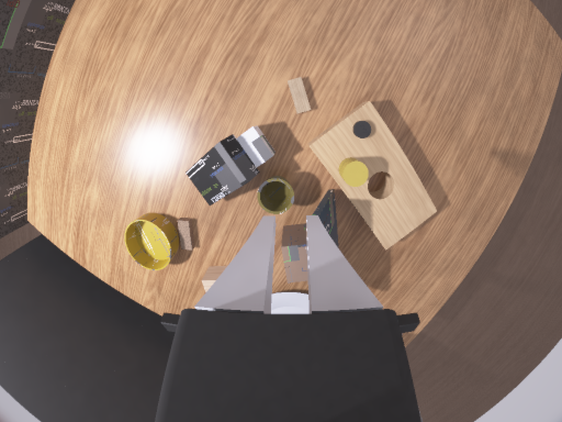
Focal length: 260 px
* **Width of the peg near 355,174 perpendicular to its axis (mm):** 36 mm
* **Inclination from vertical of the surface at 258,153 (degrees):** 90 deg
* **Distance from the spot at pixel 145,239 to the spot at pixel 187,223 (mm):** 113 mm
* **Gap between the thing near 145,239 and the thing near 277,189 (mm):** 182 mm
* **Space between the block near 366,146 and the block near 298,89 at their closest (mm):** 40 mm
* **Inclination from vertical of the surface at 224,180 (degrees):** 61 deg
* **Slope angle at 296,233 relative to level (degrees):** 90 deg
